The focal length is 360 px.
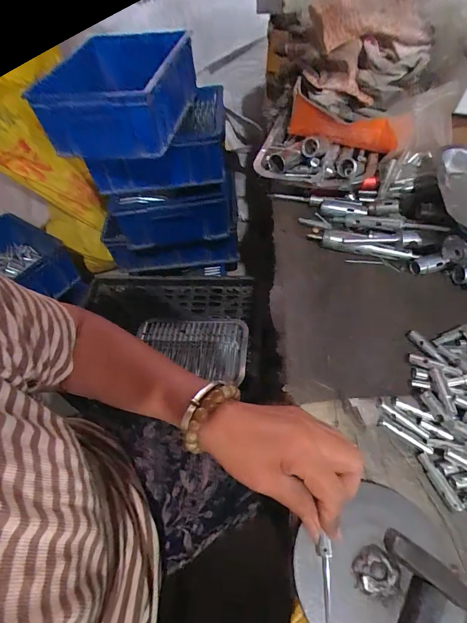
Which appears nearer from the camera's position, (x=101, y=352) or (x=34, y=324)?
(x=34, y=324)

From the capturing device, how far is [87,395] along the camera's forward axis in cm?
40.2

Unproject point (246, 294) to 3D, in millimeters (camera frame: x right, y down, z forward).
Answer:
(33, -45, 915)

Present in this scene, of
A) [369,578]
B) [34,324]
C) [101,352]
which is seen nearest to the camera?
[369,578]

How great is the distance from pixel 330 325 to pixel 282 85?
0.439 metres

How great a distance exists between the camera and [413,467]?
338 millimetres

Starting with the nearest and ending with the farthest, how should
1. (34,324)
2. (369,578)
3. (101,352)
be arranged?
1. (369,578)
2. (34,324)
3. (101,352)

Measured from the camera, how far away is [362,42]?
0.492 m

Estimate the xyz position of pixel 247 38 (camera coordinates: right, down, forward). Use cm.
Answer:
(3.6, -68.5, 89.5)

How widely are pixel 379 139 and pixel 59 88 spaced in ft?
1.939

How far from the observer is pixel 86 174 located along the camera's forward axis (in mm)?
1164

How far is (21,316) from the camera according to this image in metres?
0.314

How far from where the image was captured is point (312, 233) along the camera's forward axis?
20.77 inches

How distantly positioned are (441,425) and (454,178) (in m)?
0.347

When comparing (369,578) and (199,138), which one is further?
(199,138)

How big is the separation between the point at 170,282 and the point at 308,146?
0.541m

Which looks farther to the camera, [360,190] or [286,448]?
[360,190]

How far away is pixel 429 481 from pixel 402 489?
0.026 metres

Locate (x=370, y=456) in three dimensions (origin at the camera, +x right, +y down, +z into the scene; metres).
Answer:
(0.132, 0.140, 0.345)

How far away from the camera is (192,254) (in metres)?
1.129

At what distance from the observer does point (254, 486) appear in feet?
0.984

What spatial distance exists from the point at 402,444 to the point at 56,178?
1.186m

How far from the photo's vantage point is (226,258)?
111.4cm
